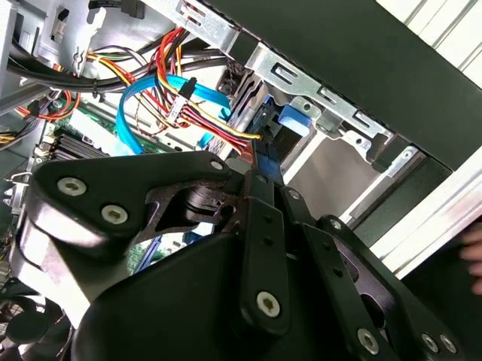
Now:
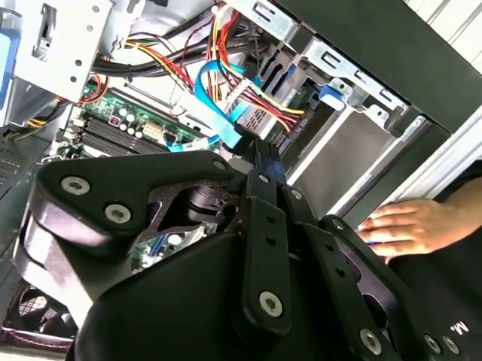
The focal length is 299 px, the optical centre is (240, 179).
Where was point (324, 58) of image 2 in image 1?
[275, 71]
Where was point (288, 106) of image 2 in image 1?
[244, 129]
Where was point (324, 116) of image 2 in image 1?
[290, 142]
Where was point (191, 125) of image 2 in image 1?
[172, 146]
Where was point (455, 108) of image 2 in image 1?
[455, 138]
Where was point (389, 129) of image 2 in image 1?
[371, 162]
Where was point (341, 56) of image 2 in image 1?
[297, 69]
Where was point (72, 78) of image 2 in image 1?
out of view
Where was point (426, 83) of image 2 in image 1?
[413, 105]
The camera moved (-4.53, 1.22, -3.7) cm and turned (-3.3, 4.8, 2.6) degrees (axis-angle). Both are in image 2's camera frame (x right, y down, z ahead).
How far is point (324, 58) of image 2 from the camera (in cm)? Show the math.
Same point in image 1: (275, 71)
Lens distortion: small
With the camera's turn undone = (275, 71) rotated by (3.3, -4.8, -2.6) degrees = (245, 51)
Parallax in x = 245 - 324 = -79 px
Pixels from centre = 245 - 240 = 5 px
Depth = (focal length · move right - pixels from centre · move ahead) / parallax = (299 · (-4.53) - 5 · (-3.7)) / (-79) = (-1354.47 - (-18.5)) / (-79) = -1335.97 / (-79) = 16.9 cm
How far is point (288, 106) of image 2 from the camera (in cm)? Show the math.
Same point in image 1: (244, 129)
Lens distortion: small
With the camera's turn undone = (244, 129) rotated by (3.3, -4.8, -2.6) degrees = (216, 111)
Parallax in x = 216 - 288 = -72 px
Pixels from centre = 216 - 240 = -24 px
Depth = (focal length · move right - pixels from centre · move ahead) / parallax = (299 · (-4.53) - (-24) · (-3.7)) / (-72) = (-1354.47 - 88.8) / (-72) = -1443.27 / (-72) = 20.0 cm
